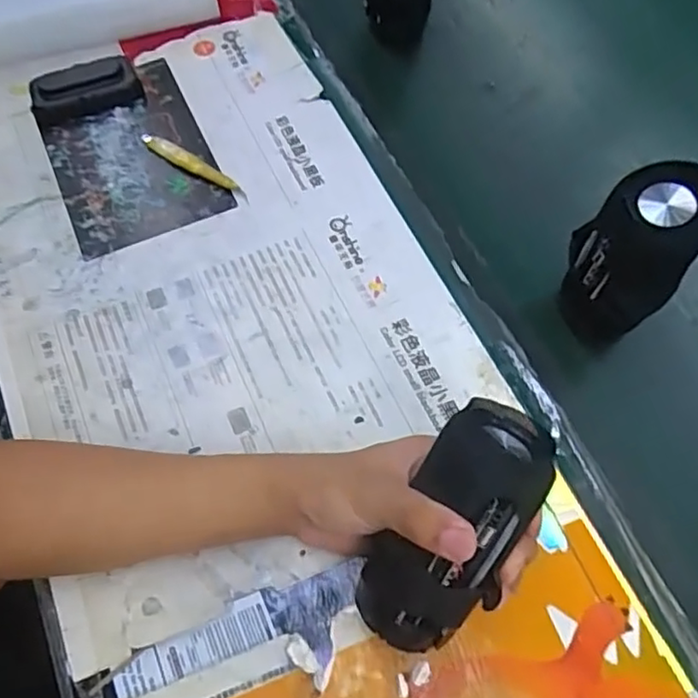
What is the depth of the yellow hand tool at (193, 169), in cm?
58.7
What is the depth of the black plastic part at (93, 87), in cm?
62.1
